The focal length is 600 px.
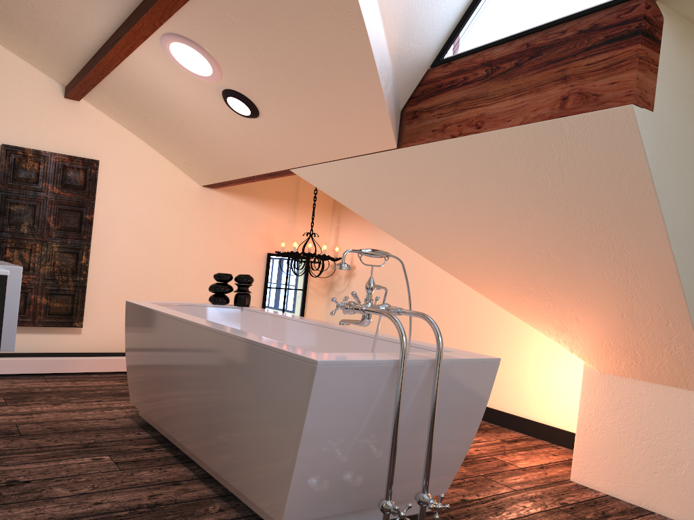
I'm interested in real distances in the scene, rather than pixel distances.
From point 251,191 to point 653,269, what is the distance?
12.3 ft

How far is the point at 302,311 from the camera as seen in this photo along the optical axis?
5.71m

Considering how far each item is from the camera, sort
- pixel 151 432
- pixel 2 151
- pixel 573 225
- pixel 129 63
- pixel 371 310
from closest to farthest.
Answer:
1. pixel 371 310
2. pixel 573 225
3. pixel 151 432
4. pixel 129 63
5. pixel 2 151

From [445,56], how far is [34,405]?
9.66 ft

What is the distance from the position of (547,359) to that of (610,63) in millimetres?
2099

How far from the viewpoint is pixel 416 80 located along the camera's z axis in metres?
2.86

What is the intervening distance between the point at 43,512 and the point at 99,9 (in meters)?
2.48

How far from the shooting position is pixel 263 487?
80.2 inches

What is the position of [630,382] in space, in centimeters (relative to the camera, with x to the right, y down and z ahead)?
(129, 45, 273)

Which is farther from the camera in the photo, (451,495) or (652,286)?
(451,495)

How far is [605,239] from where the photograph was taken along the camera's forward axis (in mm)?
2364

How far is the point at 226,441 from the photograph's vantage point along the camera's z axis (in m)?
2.27

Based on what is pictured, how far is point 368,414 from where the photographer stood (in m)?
1.93

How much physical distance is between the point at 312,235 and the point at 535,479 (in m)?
3.01

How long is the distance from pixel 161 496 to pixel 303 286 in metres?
3.50

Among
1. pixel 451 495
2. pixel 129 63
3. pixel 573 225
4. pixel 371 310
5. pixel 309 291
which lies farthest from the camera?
pixel 309 291

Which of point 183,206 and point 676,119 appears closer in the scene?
point 676,119

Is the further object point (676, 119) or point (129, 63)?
point (129, 63)

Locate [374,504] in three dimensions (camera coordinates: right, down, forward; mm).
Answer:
(98, 790, 2153)

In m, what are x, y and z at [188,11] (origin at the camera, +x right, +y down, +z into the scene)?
(-0.74, -1.27, 2.78)

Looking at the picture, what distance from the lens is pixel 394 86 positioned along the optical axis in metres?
2.81

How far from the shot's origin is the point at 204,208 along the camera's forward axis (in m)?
5.12

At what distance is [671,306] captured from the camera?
91.5 inches
